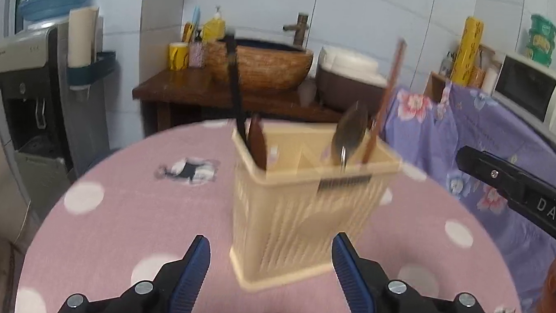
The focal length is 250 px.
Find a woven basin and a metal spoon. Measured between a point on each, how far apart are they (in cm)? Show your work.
Woven basin: pixel (261, 66), depth ≈ 70.9 cm
Metal spoon: pixel (348, 136), depth ≈ 24.3 cm
Gap in the image plane ≈ 30.3 cm
Depth gap = 70.9 − 24.3 = 46.6 cm
Distance = √(gap in the image plane² + depth gap²) = √(30.3² + 46.6²) = 55.6 cm
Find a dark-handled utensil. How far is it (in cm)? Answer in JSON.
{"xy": [235, 91], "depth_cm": 18.7}
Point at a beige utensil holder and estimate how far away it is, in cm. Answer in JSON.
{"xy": [303, 214], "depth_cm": 19.8}
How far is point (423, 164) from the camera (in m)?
0.757
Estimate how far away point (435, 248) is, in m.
0.336
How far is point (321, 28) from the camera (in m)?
1.002
